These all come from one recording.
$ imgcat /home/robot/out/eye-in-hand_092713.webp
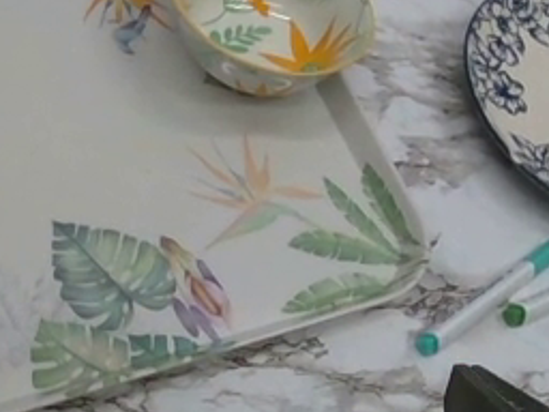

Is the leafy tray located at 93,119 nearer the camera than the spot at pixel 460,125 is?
Yes.

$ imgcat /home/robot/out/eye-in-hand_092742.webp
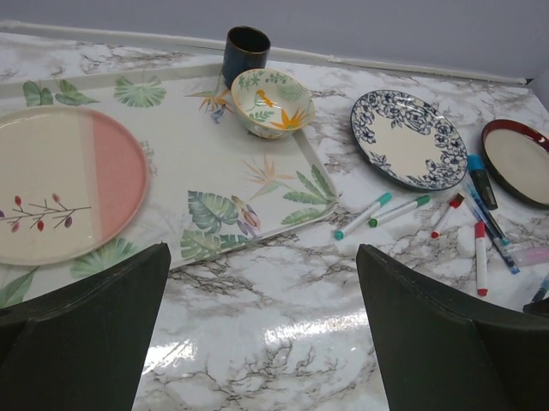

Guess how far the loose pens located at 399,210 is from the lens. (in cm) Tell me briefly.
Close to 49.4 centimeters.

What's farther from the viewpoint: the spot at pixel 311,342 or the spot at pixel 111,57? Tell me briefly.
The spot at pixel 111,57 is the more distant one.

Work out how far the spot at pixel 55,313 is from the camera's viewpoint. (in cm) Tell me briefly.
It's roughly 7.6 centimeters from the lens.

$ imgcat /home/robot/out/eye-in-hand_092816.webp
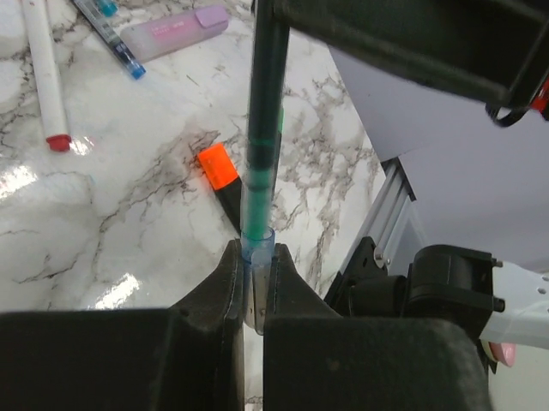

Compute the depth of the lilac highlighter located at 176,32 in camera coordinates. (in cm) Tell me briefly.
Roughly 27.1 centimeters from the viewpoint.

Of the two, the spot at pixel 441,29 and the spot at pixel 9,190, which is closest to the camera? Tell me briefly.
Looks like the spot at pixel 441,29.

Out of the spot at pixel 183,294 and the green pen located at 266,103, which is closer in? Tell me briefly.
The green pen located at 266,103 is in front.

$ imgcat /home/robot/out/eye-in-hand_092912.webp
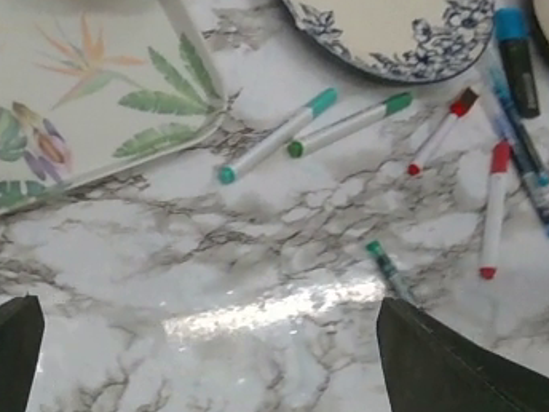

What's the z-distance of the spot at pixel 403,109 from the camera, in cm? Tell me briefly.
About 52.9 centimeters.

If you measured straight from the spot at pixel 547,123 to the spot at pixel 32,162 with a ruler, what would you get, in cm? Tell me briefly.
approx 44.7 centimeters

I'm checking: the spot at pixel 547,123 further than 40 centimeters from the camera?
Yes.

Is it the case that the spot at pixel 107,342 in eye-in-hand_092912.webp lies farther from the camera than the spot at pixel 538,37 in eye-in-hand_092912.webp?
No.

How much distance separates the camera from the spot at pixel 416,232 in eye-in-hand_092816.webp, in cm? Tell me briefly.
Depth: 62.4 centimeters.

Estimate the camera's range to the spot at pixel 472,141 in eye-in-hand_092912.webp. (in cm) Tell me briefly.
It's roughly 54.5 centimeters from the lens.

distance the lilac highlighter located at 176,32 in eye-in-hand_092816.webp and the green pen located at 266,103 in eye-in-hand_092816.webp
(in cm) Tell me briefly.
About 22.7 centimeters, straight-line.

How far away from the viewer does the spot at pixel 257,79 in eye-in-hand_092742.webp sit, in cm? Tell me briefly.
I'd estimate 49.8 centimeters.

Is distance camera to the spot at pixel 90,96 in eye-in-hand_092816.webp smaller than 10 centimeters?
No.

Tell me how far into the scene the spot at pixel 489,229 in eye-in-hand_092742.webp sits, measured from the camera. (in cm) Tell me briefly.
Roughly 52.8 centimeters from the viewpoint.

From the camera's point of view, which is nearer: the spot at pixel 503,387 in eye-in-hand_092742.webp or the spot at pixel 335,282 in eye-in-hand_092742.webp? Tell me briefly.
Closer: the spot at pixel 503,387 in eye-in-hand_092742.webp

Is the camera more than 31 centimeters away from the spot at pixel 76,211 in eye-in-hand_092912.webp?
Yes.

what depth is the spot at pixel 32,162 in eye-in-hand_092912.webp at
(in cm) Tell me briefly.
Roughly 40.0 centimeters from the viewpoint.

